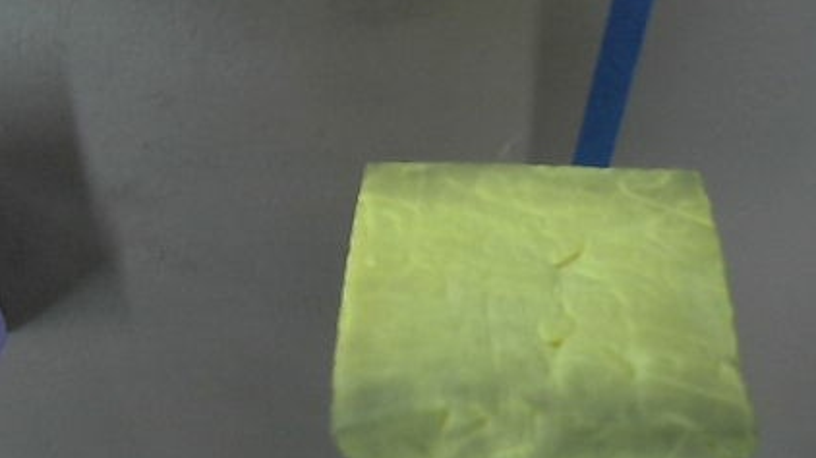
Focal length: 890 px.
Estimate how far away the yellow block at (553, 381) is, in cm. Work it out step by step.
Real span ~ 5.7 cm
Opposite edges: (333, 381), (741, 381)
Apparent span = 741 - 333 = 408 px
Distance = focal length * real span / apparent span = 890 * 5.7 / 408 = 12.4 cm
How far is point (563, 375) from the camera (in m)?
0.125
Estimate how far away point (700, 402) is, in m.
0.121
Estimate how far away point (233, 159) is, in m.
0.230
